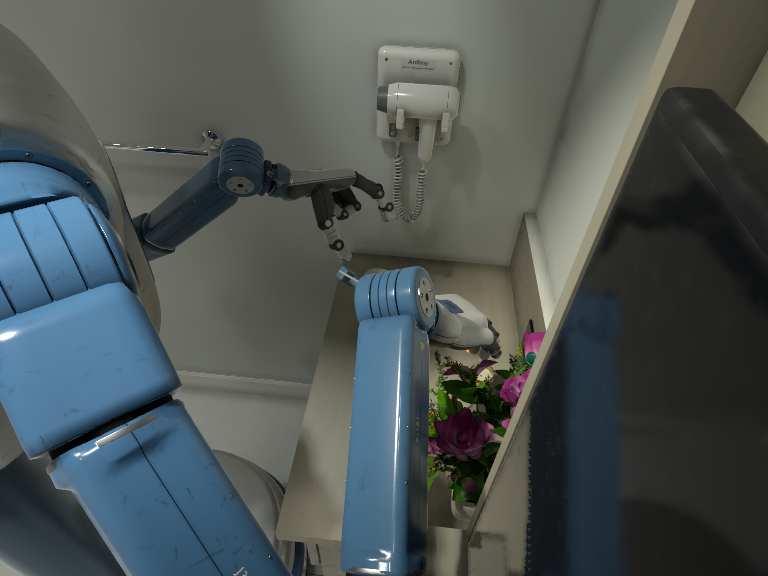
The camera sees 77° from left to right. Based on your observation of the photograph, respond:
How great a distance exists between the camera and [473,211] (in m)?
1.23

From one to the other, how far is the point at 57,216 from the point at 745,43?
0.45m

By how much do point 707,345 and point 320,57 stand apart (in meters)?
1.02

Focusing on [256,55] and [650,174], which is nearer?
[650,174]

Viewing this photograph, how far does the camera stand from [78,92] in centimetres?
111.2

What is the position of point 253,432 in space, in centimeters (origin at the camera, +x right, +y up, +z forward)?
(-48.1, -53.3, 178.0)

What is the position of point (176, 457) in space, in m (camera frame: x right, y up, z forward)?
(-0.158, -0.129, 0.367)

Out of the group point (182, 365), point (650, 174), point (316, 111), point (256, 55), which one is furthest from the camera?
point (182, 365)

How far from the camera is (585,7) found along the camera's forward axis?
895 mm

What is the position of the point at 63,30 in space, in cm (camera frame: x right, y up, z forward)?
(-67.7, 54.4, 101.9)

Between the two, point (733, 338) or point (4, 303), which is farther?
point (4, 303)

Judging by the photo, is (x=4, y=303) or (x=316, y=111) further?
(x=316, y=111)

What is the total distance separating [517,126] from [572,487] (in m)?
0.96

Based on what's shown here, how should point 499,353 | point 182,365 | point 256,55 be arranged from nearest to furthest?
point 499,353 < point 256,55 < point 182,365

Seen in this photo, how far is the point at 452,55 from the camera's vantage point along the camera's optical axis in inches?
37.23

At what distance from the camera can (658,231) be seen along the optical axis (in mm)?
183

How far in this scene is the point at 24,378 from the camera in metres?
0.33

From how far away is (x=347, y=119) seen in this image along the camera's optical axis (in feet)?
3.58

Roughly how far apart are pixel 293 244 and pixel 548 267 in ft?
2.27

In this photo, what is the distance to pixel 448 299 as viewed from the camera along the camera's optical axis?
0.73 metres

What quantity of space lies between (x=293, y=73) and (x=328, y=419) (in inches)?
28.81

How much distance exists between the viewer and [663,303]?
17.5cm

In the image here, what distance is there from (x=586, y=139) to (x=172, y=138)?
933 mm
